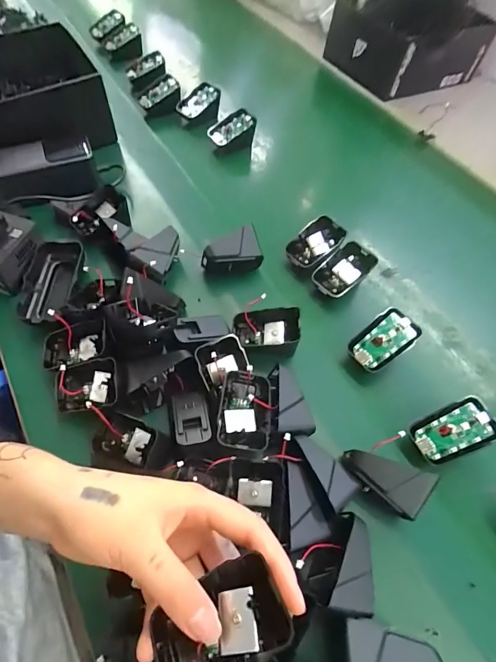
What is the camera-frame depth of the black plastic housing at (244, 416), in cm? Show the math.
Edge pixels: (246, 371), (246, 451)
True size parallel to the image plane: about 7.1 cm
Size in the image = 451 - 371 = 80 px
Focal length: about 360 px
Distance from the camera = focal length * true size / size in the image = 360 * 7.1 / 80 = 31.9 cm
